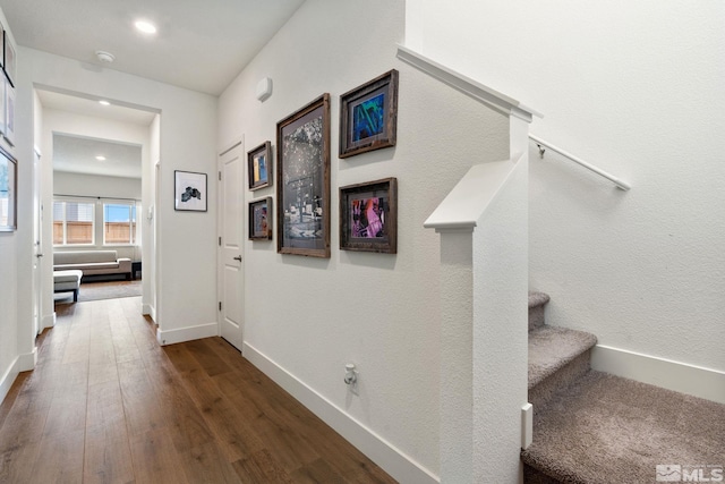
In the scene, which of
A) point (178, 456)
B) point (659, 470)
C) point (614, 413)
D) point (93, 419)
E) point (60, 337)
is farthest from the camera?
point (60, 337)

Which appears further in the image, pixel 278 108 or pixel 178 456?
pixel 278 108

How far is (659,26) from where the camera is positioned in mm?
1588

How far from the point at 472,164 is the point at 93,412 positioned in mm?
2717

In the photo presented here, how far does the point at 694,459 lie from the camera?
3.60 feet

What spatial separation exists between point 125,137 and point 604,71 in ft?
17.2

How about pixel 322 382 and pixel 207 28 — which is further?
pixel 207 28

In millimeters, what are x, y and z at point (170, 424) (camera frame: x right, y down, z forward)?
(-1159, 1101, 2025)

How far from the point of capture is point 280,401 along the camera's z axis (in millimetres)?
2297

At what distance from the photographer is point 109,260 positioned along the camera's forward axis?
821cm

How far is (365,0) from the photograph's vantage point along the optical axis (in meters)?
1.71

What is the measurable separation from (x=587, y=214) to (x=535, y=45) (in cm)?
106

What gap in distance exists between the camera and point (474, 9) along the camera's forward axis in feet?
7.25

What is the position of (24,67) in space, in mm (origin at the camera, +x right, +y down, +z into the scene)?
(-2785, -1437, 2764)

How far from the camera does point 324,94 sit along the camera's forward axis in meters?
1.97

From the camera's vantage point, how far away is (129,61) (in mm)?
2982

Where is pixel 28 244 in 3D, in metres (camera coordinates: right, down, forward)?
(-2.82, 0.02, 2.84)

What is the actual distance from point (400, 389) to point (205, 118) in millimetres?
3518

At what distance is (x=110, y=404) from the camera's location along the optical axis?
227 cm

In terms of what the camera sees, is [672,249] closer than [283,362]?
Yes

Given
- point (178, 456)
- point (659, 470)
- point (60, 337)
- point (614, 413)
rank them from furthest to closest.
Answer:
point (60, 337) > point (178, 456) > point (614, 413) > point (659, 470)

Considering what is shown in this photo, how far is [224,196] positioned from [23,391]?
219cm

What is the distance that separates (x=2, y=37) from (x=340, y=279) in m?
2.82
